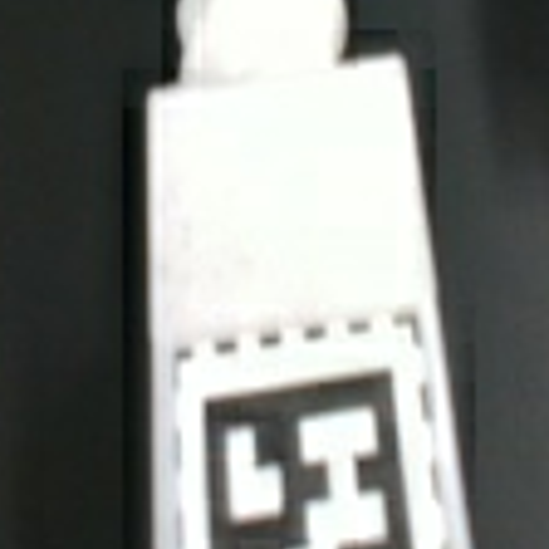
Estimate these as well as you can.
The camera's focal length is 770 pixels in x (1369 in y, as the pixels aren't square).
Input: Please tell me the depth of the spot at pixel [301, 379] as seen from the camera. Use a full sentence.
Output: Looking through the camera, the spot at pixel [301, 379] is about 0.078 m away.
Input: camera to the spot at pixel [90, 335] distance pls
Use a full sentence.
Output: Measured from the camera, the spot at pixel [90, 335] is 0.111 m away.
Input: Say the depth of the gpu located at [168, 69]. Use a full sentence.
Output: I can't find the gpu in this picture.
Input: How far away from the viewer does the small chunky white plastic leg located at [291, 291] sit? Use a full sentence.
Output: The small chunky white plastic leg located at [291, 291] lies at roughly 0.081 m from the camera.
